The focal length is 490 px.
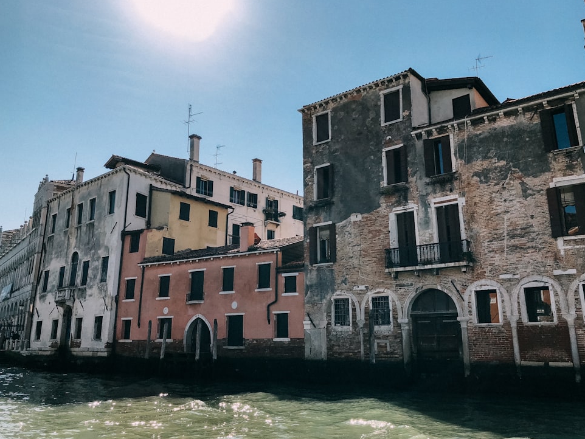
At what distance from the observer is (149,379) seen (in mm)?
23863

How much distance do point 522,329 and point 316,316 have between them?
8236mm

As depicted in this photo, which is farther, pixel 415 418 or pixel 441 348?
pixel 441 348

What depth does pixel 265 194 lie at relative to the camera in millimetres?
40326

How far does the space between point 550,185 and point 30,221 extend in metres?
45.4

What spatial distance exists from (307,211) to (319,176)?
177 cm

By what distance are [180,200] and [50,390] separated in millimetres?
13458

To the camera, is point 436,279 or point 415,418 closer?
point 415,418

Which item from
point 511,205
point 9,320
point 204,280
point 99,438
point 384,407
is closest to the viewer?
point 99,438

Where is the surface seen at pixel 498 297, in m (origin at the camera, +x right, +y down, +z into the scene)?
(7.17, 2.72, 17.00)

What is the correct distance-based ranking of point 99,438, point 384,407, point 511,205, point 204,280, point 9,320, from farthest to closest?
1. point 9,320
2. point 204,280
3. point 511,205
4. point 384,407
5. point 99,438

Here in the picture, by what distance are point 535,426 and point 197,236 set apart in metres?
23.5

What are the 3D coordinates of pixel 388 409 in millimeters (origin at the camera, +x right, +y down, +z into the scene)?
(2819, 5560, 14308)

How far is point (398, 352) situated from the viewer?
61.8ft

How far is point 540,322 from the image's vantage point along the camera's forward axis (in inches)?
632

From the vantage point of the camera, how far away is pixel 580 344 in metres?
15.2

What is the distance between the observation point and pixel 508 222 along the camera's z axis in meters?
17.3

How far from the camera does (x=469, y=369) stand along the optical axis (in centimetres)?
1704

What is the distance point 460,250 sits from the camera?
1801 centimetres

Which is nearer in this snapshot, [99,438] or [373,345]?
[99,438]

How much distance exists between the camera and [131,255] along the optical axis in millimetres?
29391

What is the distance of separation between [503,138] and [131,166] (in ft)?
70.6

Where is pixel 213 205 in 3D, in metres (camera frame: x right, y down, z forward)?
(-5.31, -0.96, 32.83)
